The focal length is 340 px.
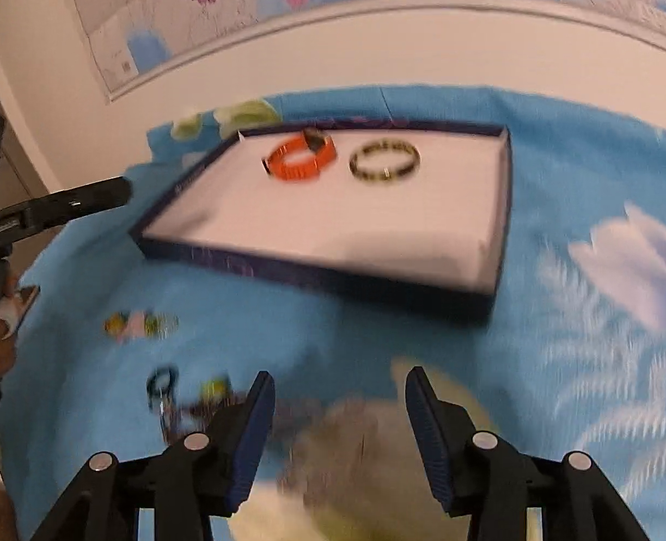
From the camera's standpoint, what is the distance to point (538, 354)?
0.455 feet

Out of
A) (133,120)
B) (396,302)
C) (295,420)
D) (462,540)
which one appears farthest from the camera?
(133,120)

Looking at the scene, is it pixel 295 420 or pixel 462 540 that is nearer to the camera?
pixel 462 540

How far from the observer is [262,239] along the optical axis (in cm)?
25.0

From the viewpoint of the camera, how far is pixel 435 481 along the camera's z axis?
0.234 ft

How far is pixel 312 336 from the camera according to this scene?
0.592 feet

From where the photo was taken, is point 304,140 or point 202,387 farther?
point 304,140

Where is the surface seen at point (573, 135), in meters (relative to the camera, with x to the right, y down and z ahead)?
(0.239, -0.142, 0.253)

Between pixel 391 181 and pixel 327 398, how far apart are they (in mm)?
179

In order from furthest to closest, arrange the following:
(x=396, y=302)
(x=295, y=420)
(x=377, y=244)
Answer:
(x=377, y=244), (x=396, y=302), (x=295, y=420)

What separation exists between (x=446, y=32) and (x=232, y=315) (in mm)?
335

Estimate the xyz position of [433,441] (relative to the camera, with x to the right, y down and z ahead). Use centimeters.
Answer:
(2.7, 4.6, 8.0)

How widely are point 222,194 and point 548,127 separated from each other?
0.338 metres

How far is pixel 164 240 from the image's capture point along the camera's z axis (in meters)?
0.240

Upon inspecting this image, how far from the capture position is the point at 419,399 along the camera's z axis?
3.88 inches

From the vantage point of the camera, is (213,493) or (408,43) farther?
(408,43)

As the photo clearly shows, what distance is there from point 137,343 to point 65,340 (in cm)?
11.1

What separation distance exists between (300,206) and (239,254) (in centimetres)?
8.4

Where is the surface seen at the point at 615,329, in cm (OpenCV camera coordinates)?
(15.4, 2.9, 13.2)

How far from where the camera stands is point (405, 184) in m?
0.255

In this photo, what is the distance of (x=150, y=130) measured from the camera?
53.7 centimetres

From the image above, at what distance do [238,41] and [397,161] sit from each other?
0.295 metres

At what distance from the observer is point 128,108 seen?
53.5 centimetres
